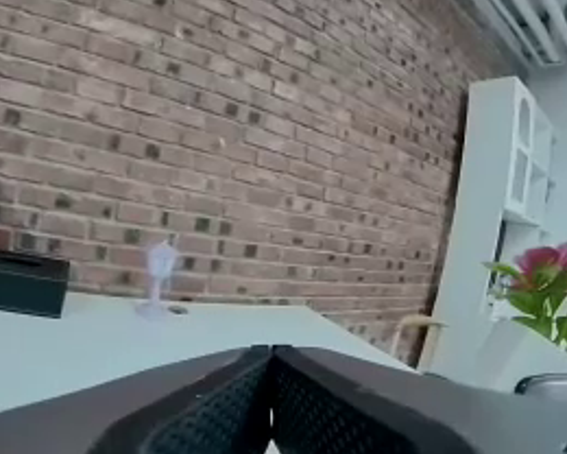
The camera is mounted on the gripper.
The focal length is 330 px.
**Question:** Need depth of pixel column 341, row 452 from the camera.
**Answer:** About 80 mm

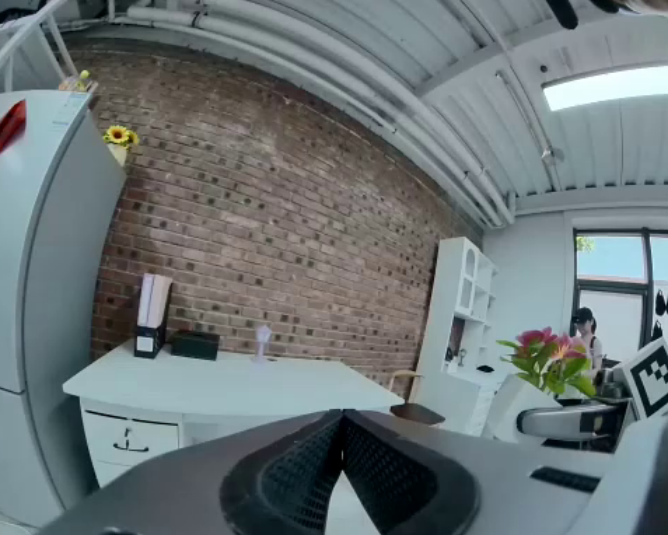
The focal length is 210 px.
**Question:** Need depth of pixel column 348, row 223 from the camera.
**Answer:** About 1445 mm

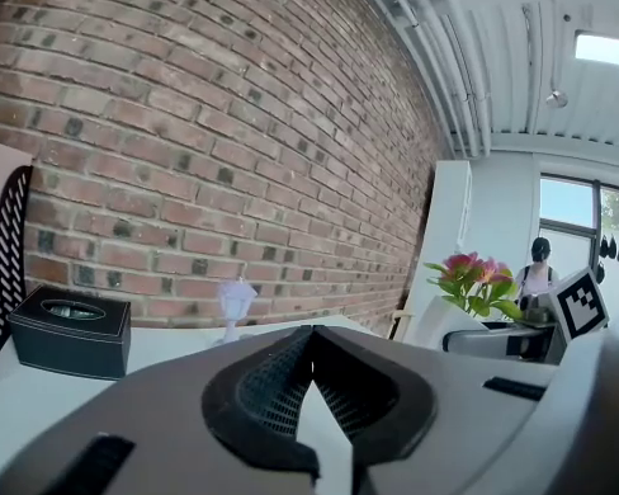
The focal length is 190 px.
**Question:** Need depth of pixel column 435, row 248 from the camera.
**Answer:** About 1275 mm

